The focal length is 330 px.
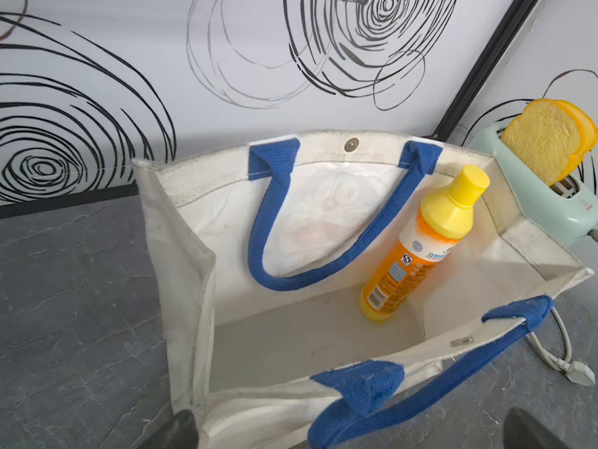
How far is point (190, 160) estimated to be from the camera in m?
0.205

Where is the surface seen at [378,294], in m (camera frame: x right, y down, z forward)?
(0.103, 0.084, 0.401)

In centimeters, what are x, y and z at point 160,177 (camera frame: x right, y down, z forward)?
(-7.4, -2.4, 19.5)

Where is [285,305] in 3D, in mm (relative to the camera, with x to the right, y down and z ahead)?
(-14, 96, 417)

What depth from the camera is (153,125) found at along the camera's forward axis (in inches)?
18.73

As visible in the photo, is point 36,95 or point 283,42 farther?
point 283,42

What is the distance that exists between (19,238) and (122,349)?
173 mm

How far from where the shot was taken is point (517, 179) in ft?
1.487

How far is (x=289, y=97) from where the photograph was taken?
0.537 m

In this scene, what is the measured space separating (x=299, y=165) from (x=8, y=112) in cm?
33.8

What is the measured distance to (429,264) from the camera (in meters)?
0.328

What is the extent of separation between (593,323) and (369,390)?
634 mm

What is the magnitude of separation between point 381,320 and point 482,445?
186 mm

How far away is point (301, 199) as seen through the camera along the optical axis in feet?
0.969

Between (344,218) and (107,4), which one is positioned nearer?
(344,218)

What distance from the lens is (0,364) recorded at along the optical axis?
338 mm

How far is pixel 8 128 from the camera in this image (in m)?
0.411

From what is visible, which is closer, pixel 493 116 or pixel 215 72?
pixel 215 72

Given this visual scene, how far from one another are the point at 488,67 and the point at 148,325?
0.751 metres

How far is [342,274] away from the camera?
1.359 feet

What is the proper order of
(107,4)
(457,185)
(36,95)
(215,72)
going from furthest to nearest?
(215,72) > (36,95) > (107,4) > (457,185)

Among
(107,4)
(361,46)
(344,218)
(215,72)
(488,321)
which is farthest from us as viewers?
(361,46)

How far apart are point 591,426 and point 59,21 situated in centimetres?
79.8
